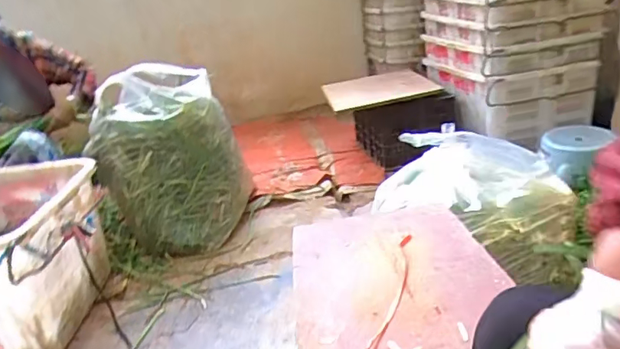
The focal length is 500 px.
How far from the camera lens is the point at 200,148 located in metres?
1.48

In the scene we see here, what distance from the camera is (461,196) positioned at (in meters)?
1.12

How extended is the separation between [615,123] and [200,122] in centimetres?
148.5

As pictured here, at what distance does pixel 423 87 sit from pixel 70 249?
1434mm

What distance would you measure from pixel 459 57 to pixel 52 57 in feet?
5.03

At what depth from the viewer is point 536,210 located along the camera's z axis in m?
1.15

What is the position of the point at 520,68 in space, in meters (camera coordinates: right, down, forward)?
(0.802, -0.403, 1.887)

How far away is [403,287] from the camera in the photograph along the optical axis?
76.5cm

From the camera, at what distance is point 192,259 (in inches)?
59.20

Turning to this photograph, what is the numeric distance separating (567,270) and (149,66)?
4.500 ft

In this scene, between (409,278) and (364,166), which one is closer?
(409,278)

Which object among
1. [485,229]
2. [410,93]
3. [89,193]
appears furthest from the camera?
[410,93]

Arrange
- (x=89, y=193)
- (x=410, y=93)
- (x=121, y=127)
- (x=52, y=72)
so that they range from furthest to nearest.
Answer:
(x=410, y=93) → (x=52, y=72) → (x=121, y=127) → (x=89, y=193)

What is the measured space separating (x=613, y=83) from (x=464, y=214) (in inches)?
53.73

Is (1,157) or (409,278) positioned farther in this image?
(1,157)

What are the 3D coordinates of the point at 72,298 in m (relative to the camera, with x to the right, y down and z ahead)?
(-0.590, 0.307, 1.231)

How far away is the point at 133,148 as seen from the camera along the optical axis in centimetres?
145.4

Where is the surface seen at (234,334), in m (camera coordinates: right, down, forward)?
(-0.181, 0.386, 1.194)

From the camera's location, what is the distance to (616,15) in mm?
2209

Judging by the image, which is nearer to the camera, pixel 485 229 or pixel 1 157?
pixel 485 229

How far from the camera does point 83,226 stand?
47.93 inches

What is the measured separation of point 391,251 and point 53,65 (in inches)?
55.39

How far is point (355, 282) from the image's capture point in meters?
0.79
